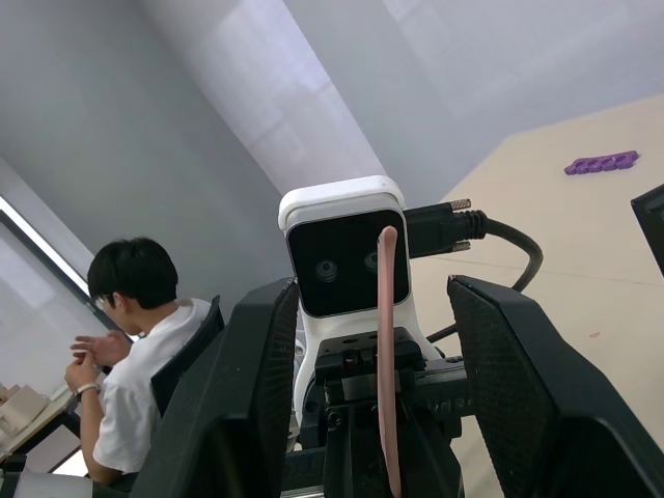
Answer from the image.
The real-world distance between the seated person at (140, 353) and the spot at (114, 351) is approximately 147 mm.
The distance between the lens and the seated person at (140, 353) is 1055 mm.
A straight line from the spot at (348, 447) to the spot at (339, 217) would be 70 mm long.
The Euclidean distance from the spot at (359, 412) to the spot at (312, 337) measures 44 mm.
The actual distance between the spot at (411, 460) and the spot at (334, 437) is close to 25 mm.
